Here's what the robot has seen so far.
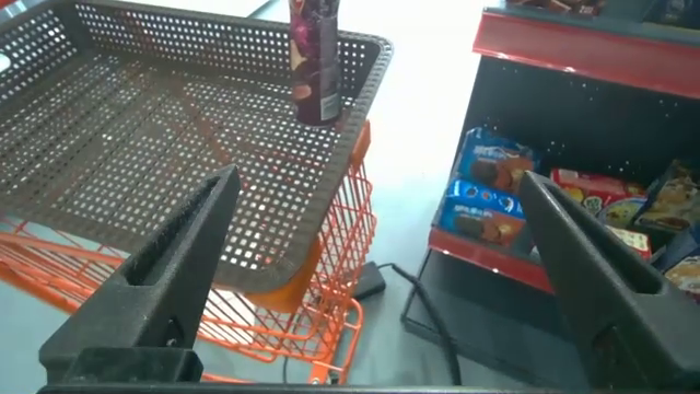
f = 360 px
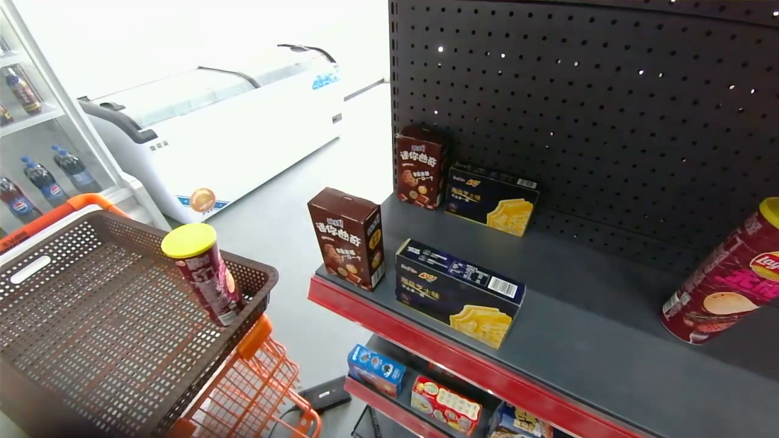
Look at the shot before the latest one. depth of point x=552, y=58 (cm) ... 37.7
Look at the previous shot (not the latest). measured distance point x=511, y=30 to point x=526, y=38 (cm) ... 1.9
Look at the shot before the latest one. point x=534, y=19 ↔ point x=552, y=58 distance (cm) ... 4.5
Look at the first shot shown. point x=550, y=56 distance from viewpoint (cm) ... 37.7
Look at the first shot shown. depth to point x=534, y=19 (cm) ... 36.9
